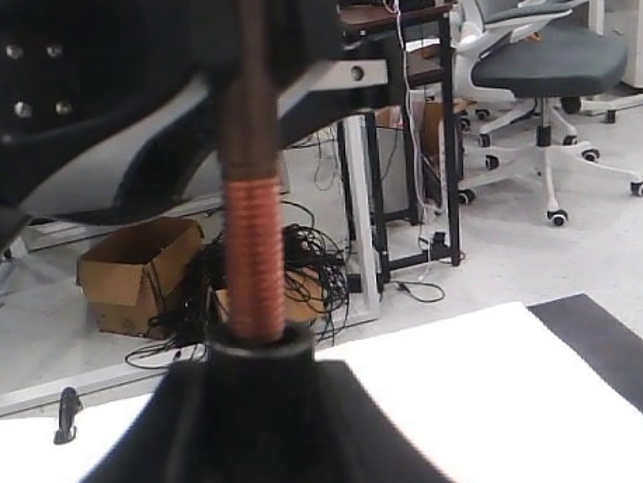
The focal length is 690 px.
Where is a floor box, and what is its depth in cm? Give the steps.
Position in the image: (139, 273)
Edges: (77, 276), (183, 276)
Span in the image = 183 - 77 = 106 px
Physical span ~ 32.5 cm
Distance = focal length * physical span / span in the image = 690 * 32.5 / 106 = 211.6 cm
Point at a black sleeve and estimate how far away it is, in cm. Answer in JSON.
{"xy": [259, 464], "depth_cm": 10.4}
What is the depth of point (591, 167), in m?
2.518
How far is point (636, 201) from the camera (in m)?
2.346
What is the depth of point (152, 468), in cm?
8.2
